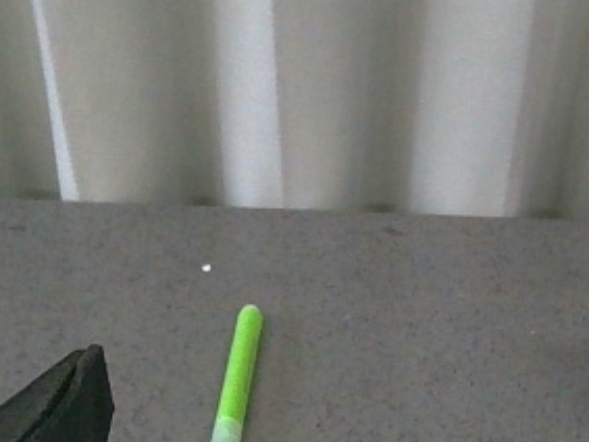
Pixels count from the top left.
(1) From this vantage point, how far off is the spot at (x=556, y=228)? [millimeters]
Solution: about 637 mm
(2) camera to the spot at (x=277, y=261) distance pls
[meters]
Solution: about 0.601 m
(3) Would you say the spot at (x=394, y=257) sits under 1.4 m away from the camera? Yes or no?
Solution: yes
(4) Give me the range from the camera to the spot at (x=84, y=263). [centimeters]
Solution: about 60.1 cm
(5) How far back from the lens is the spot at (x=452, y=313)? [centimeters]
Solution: about 55.1 cm
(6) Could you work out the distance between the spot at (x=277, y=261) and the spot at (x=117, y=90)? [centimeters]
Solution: about 17.6 cm
